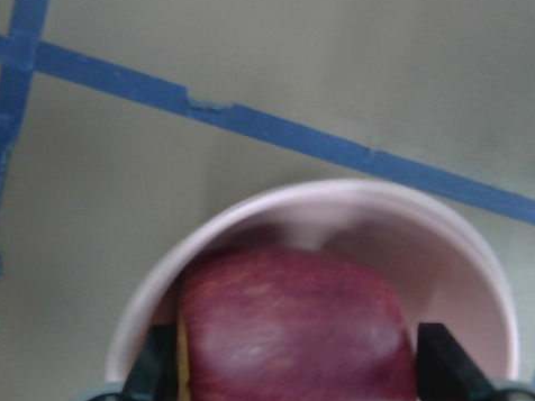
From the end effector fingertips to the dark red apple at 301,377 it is 19 millimetres.
